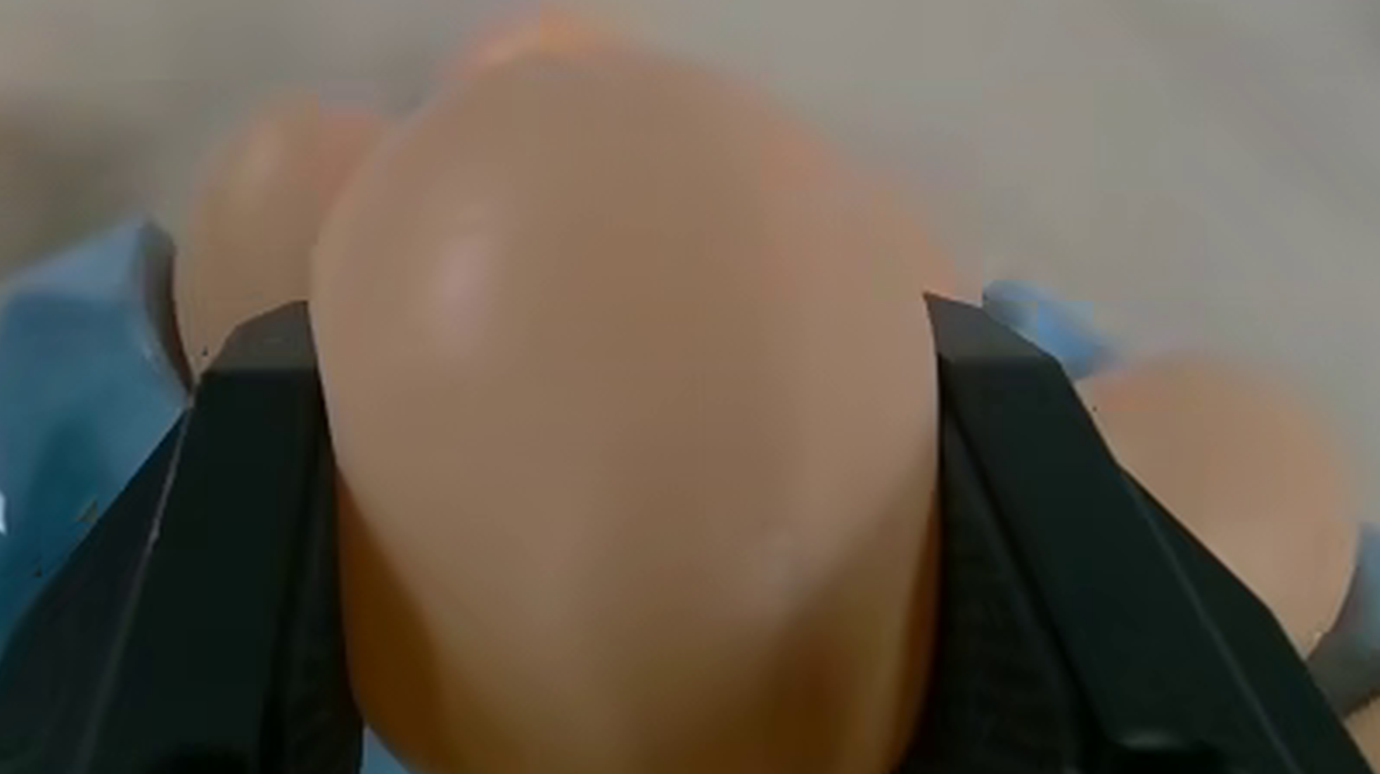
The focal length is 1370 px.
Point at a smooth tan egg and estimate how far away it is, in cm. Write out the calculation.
Position in the image: (620, 316)
Edge pixels: (350, 503), (934, 440)
Size in pixels = sqrt((934 - 350)^2 + (503 - 440)^2) = 587 px
Real size ≈ 3.1 cm
Depth = focal length * real size / size in pixels = 1370 * 3.1 / 587 = 7.2 cm
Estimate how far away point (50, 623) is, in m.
0.063
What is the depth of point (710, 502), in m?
0.066
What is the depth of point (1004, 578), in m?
0.063
